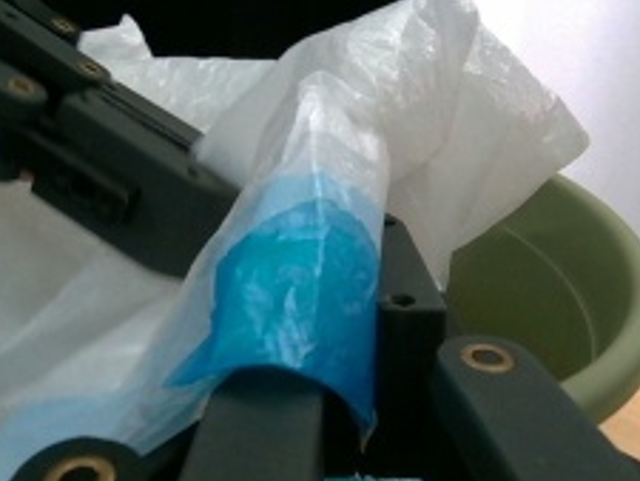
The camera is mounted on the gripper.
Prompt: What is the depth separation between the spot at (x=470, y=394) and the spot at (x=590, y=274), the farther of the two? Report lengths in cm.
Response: 16.1

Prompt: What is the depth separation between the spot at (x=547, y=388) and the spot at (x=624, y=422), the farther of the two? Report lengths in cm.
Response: 34.9

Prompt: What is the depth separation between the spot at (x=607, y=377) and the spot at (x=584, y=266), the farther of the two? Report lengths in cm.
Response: 8.3

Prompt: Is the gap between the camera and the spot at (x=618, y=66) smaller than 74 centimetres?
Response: no

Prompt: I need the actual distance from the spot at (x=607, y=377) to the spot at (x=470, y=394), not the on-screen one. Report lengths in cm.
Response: 9.7

